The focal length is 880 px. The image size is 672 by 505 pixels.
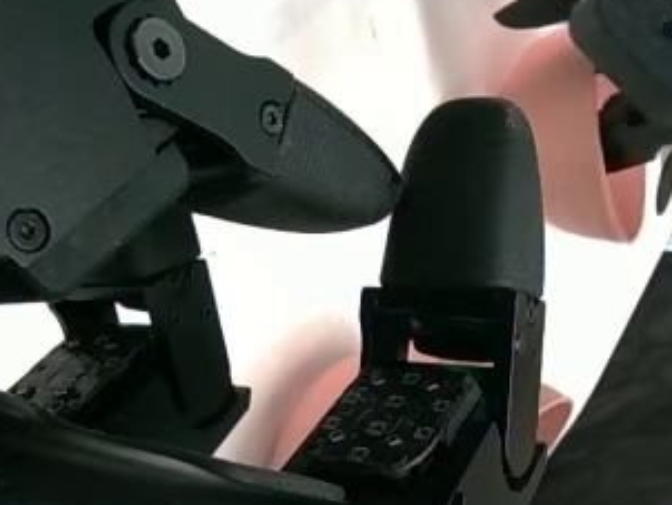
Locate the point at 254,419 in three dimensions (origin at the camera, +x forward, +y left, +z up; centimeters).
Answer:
(34.0, 3.1, -6.5)

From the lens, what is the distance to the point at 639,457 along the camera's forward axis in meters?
0.883

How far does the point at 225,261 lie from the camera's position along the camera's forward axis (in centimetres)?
30.9

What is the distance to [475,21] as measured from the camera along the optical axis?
0.424 meters

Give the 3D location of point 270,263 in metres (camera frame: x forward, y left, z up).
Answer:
(0.330, 0.024, -0.005)

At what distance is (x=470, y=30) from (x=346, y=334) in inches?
6.19

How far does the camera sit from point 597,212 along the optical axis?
1.359 feet

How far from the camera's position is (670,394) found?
0.932m

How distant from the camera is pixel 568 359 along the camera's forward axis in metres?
0.648

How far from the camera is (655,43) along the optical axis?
10.88 inches

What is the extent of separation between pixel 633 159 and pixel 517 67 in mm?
80

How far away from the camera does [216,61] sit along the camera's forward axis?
0.102 m

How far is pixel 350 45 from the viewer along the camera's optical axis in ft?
1.132

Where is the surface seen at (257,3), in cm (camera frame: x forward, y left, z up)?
(29.7, 2.5, 8.0)
